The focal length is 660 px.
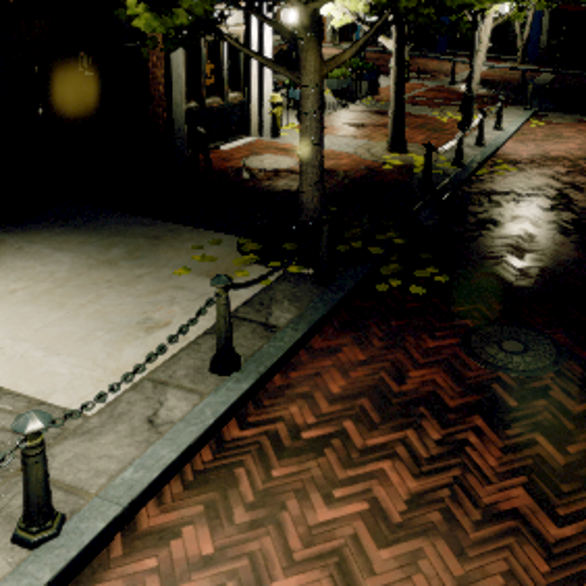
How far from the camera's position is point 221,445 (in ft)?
18.3

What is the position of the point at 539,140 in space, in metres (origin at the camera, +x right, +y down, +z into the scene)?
(6.10, -3.75, 15.37)

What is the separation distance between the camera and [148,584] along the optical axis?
449cm

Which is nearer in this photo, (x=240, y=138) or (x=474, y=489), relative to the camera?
(x=474, y=489)

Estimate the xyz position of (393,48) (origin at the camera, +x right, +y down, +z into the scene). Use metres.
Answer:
(1.98, -4.82, 12.38)

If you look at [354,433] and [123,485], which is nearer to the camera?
[123,485]

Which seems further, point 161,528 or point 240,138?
point 240,138

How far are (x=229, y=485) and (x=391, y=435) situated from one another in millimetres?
1310

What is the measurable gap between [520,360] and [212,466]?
3066 mm

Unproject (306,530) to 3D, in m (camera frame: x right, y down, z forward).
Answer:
(0.14, 1.52, 4.77)

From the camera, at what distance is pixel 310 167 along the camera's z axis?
325 inches

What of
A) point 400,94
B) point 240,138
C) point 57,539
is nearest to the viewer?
point 57,539

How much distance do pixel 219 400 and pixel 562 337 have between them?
3.59 meters

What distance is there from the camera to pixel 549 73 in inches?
1095

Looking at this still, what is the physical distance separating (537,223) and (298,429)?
6.11 meters

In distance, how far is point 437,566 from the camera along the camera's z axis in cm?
445

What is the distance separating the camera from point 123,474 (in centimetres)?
510

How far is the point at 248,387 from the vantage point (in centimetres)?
599

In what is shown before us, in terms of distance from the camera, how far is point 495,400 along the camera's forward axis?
19.6 feet

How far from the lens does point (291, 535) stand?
475 centimetres

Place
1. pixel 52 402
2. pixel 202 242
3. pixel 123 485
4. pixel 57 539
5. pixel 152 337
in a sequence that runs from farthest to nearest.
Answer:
pixel 202 242 → pixel 152 337 → pixel 52 402 → pixel 123 485 → pixel 57 539

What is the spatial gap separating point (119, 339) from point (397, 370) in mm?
2628

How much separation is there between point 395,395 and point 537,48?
31.2 metres
